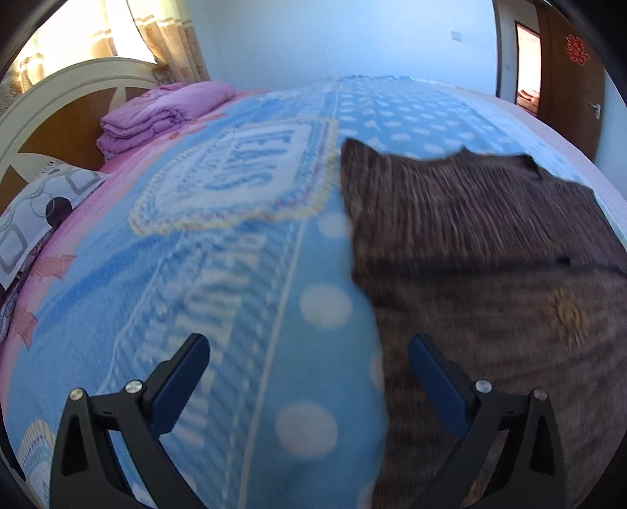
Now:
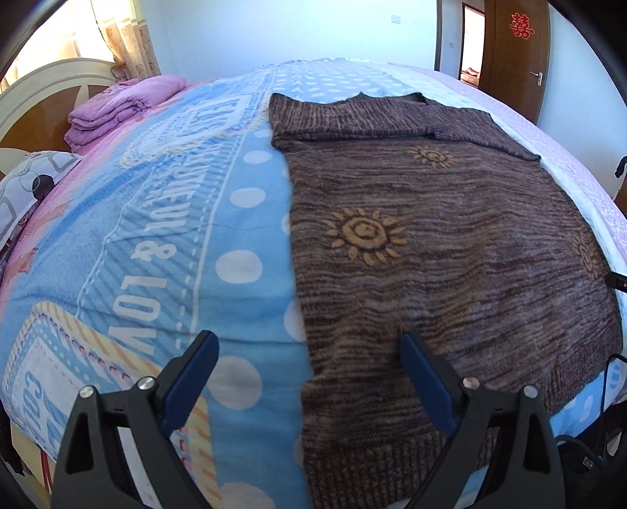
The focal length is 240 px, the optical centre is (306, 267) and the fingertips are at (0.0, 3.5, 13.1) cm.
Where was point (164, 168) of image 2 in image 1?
[176, 266]
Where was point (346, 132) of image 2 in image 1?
[472, 258]
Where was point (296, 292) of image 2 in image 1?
out of view
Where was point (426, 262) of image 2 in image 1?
out of view
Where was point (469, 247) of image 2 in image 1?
out of view
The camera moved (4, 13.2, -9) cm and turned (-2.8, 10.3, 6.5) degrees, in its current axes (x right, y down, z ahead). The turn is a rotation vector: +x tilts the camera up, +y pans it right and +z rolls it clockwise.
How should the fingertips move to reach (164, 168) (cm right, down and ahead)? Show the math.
Match in image 1: (176, 266)
Lens distortion: too large to triangulate
Depth by eye: about 24.7 cm
Right of the camera: about -17.9 cm
Down from the camera: about -12.5 cm
From the fingertips = (right, down, depth) - fingertips = (-17.9, -12.5, 24.7) - (0.0, 3.5, 13.1) = (-17.9, -16.0, 11.6) cm
Would the fingertips close on that exact spot? no
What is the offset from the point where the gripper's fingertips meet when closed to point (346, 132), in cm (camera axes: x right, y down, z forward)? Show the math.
Match in image 1: (472, 258)
Lens distortion: too large to triangulate
Depth by eye: about 24.4 cm
Right of the camera: about 4.7 cm
Down from the camera: about -15.6 cm
From the fingertips = (right, down, depth) - fingertips = (4.7, -15.6, 24.4) - (0.0, 3.5, 13.1) = (4.7, -19.1, 11.3) cm
Would the fingertips close on that exact spot? no
